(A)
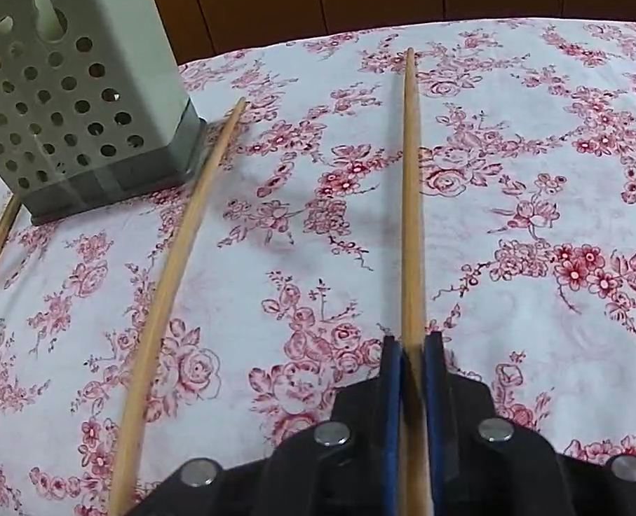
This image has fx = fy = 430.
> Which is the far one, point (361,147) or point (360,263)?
point (361,147)
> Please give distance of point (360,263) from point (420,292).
roughly 3 centimeters
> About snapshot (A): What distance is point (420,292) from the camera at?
roughly 14 centimeters
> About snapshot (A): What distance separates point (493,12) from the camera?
roughly 113 centimeters
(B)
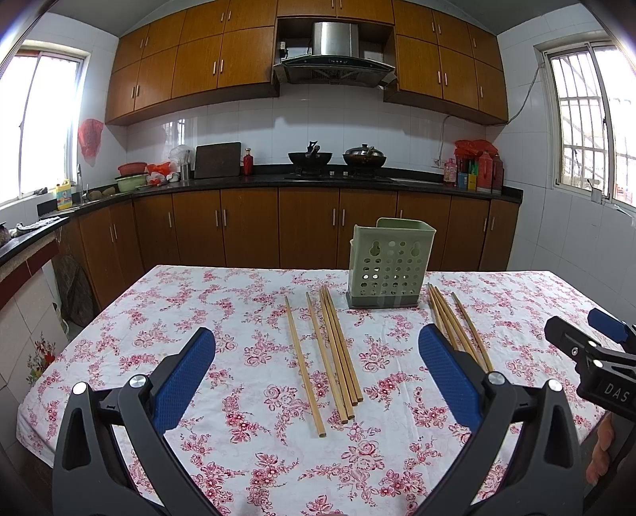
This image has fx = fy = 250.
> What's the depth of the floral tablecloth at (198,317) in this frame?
roughly 36 centimeters
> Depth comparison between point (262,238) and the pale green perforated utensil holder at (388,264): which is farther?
point (262,238)
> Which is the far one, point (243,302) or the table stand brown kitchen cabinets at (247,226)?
the table stand brown kitchen cabinets at (247,226)
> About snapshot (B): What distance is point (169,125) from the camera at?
roughly 173 centimeters
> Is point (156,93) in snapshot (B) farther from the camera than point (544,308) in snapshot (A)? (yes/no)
yes
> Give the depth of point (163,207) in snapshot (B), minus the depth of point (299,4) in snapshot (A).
28 centimeters
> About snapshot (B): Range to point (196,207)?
roughly 145 centimeters
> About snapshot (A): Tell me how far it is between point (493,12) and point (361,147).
roughly 129 centimeters
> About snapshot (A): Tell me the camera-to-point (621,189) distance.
roughly 15 centimeters
